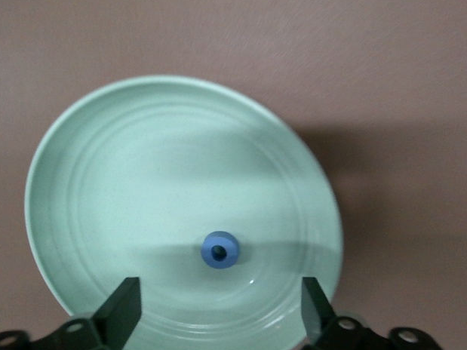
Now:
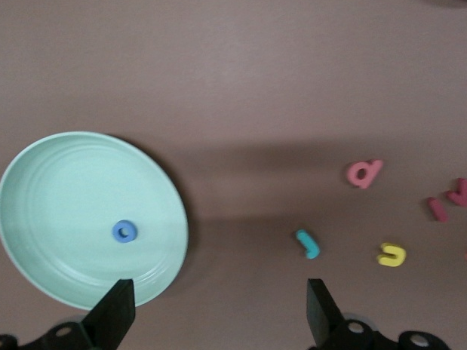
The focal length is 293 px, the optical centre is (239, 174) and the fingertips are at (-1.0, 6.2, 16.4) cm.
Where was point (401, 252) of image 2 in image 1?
out of view
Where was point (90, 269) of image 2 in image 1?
[164, 306]
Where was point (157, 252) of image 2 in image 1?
[278, 283]
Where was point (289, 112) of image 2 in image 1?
out of view
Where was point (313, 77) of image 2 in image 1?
out of view
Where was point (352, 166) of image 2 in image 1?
out of view
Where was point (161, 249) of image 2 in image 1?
[286, 279]
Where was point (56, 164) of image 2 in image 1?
[114, 140]
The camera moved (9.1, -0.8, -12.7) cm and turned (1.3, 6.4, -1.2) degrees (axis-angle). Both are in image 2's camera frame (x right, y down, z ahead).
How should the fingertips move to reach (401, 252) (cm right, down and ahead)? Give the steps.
Same point in image 1: out of view, so can't triangulate
Estimated depth ~ 30.7 cm
Right of the camera = (x - centre x) * depth / focal length = (401 - 239) * 30.7 / 293 = 17.0 cm
Down from the camera = (y - centre y) * depth / focal length = (252 - 174) * 30.7 / 293 = 8.2 cm
Offset = (right, down, depth) - fingertips = (17.0, 8.2, 30.7) - (-1.0, 6.2, 16.4) = (18.0, 2.0, 14.3) cm
Would closing now pinch that exact spot? no
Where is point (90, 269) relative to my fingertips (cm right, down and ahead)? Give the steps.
Same point in image 1: (164, 306)
Lens distortion: small
With the camera's turn undone = (164, 306) rotated by (-1.3, -6.4, 1.2) degrees = (124, 317)
Parallax in y = 317 - 269 = 48 px
Pixels from centre = 317 - 174 = 143 px
Depth = (focal length * move down - pixels from centre * move ahead) / parallax = (293 * (-0.8) - 143 * (-12.7)) / 48 = (-234.4 - (-1816.1)) / 48 = 1581.7 / 48 = 33.0 cm
Right of the camera ~ -16.9 cm
Down from the camera ~ 10.9 cm
Offset = (right, down, depth) - fingertips = (-16.9, 10.9, 33.0) - (-1.0, 6.2, 16.4) = (-15.9, 4.7, 16.6) cm
Would closing now pinch that exact spot? no
